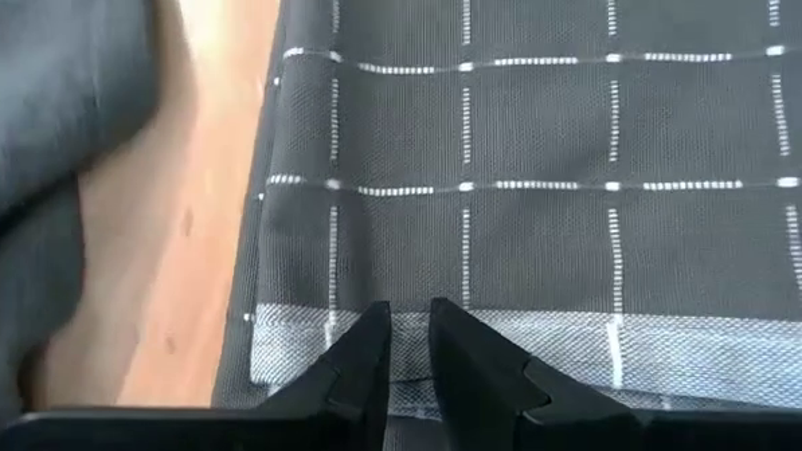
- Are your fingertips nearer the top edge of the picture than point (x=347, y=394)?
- yes
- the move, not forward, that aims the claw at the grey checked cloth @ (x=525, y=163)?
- right by 27 millimeters; up by 38 millimeters
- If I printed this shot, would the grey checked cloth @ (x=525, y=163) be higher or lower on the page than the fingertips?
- higher
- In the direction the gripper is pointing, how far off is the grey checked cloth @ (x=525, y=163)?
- ~11 millimeters
